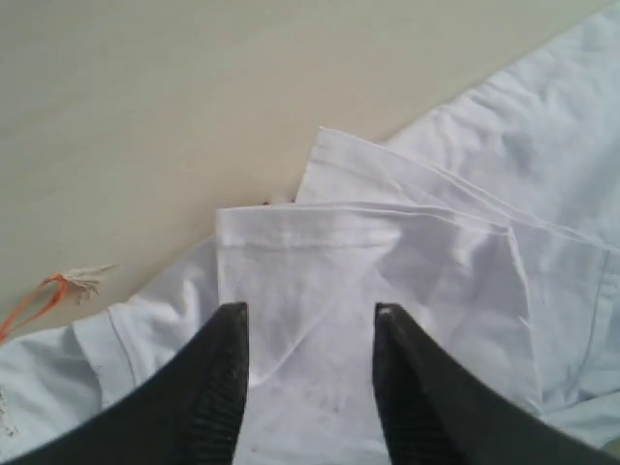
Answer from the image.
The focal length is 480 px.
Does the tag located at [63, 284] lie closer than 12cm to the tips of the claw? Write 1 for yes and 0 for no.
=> 0
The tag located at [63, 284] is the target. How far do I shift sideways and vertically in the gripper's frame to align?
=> 14.1cm to the left, 6.4cm down
